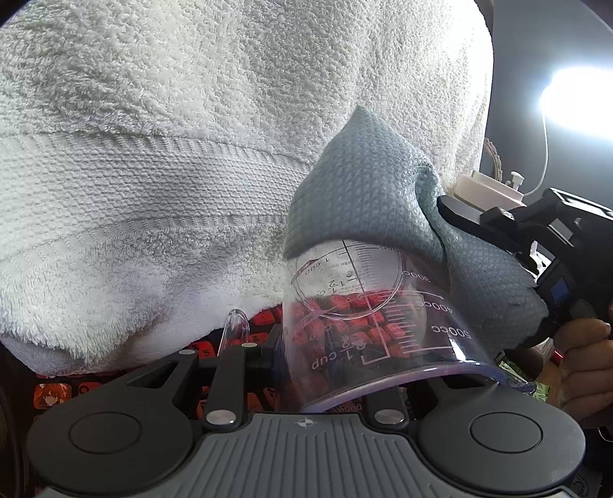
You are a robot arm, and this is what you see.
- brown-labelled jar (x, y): not in this picture
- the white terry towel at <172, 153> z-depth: 11.8 cm
